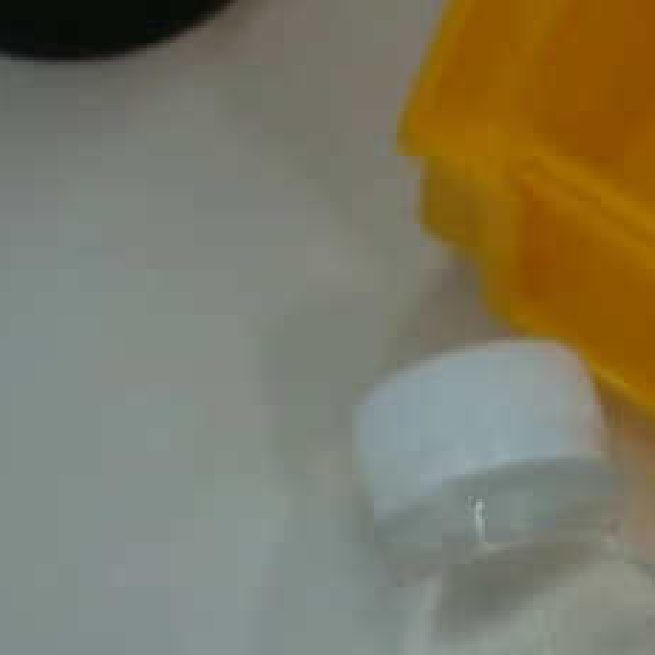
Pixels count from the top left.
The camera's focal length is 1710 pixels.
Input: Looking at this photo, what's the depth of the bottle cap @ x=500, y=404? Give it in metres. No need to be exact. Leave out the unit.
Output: 0.22
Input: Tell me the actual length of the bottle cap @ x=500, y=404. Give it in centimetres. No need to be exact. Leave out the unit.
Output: 3
